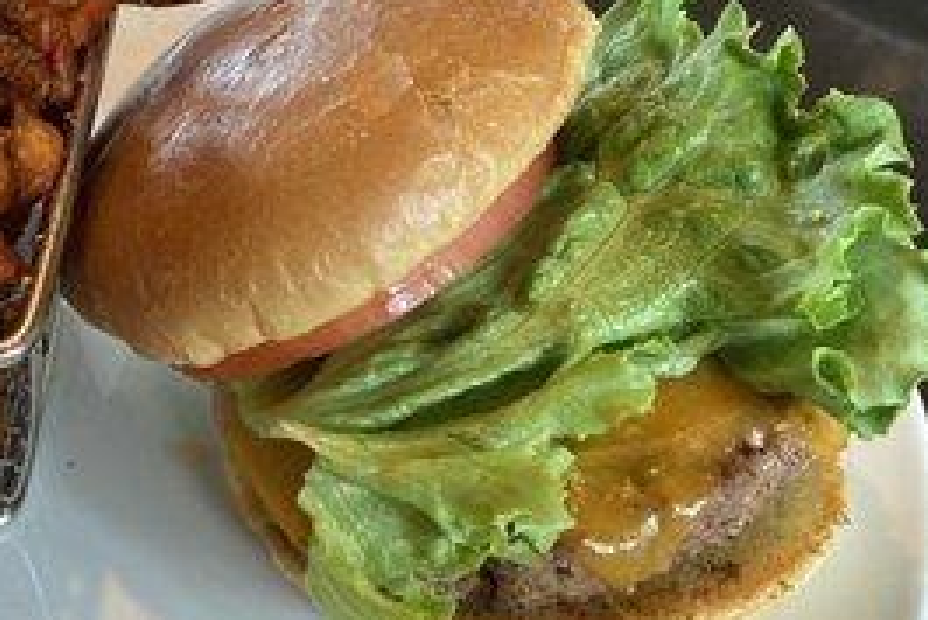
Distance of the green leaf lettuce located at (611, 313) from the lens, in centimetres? 42.0 centimetres.
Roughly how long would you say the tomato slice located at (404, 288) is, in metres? 0.074 metres.
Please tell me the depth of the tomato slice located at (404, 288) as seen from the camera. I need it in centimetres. 42.3 centimetres.
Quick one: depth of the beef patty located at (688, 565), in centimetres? 43.0 centimetres.
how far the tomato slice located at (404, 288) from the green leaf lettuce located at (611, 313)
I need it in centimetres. 3.7 centimetres.
